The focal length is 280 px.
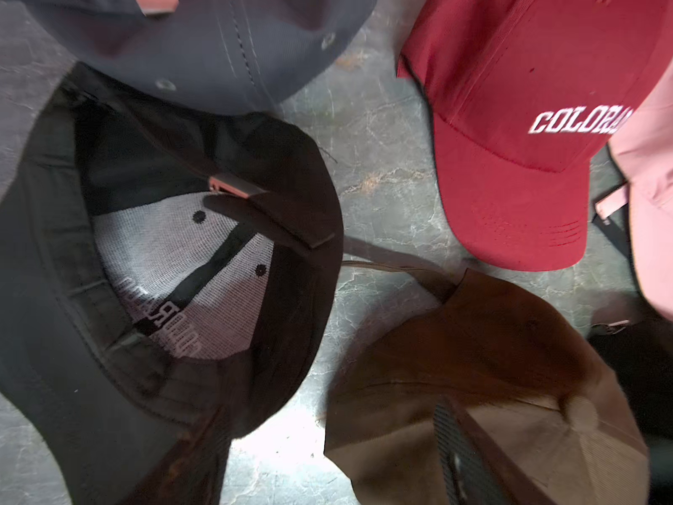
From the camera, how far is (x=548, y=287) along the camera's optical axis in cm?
26.8

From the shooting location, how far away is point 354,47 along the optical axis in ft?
0.80

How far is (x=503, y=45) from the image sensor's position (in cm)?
18.1

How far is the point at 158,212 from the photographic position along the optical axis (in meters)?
0.21

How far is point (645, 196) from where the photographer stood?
0.895 feet

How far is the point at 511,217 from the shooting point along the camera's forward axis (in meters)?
0.24

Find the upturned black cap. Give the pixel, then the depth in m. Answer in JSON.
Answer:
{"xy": [42, 306], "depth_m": 0.158}

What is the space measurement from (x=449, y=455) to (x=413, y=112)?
0.24 metres

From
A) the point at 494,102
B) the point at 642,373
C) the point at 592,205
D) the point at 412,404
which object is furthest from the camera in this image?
the point at 592,205

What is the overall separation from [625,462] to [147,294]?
285mm

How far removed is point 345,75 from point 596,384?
0.840 ft

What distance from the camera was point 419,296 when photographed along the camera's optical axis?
242 mm

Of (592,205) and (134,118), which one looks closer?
(134,118)

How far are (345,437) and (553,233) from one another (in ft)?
0.73

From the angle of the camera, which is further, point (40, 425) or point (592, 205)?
point (592, 205)

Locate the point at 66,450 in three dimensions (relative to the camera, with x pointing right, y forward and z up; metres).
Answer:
(-0.164, 0.170, -0.112)

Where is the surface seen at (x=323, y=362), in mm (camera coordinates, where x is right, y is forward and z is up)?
(-11, 224, -81)

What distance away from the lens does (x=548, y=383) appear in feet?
0.48
